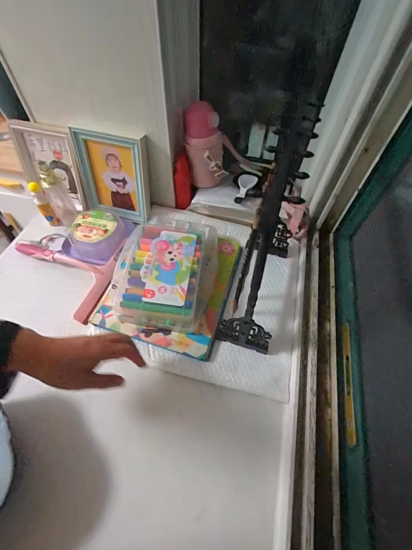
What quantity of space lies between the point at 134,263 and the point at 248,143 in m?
0.424

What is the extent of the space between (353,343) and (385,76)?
42.3 centimetres

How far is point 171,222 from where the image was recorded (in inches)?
24.50

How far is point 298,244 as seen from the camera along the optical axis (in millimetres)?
626

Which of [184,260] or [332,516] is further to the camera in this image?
[184,260]

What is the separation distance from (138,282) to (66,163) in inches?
14.39

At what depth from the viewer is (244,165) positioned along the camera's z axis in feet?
1.991

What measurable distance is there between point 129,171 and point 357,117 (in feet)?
1.513

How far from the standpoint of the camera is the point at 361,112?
0.446 metres

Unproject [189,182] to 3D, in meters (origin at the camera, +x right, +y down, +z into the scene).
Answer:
(-0.040, -0.222, 0.620)

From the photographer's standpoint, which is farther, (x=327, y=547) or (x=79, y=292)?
(x=79, y=292)

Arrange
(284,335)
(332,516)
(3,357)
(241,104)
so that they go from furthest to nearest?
(241,104)
(284,335)
(332,516)
(3,357)

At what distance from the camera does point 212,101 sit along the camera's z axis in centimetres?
53.7

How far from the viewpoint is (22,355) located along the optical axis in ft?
1.031

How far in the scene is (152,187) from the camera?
61.9 centimetres

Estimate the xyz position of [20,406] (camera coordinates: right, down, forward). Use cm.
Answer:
(-30.4, 21.6, 42.6)

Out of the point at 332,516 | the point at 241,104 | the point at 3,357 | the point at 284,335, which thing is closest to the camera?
the point at 3,357

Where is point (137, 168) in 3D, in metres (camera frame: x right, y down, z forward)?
(-0.154, -0.238, 0.581)

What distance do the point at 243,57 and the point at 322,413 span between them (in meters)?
0.615

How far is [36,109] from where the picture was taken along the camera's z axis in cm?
74.6

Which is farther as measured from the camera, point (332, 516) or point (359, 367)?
point (359, 367)

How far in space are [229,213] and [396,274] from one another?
366mm

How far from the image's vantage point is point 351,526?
32.1 cm
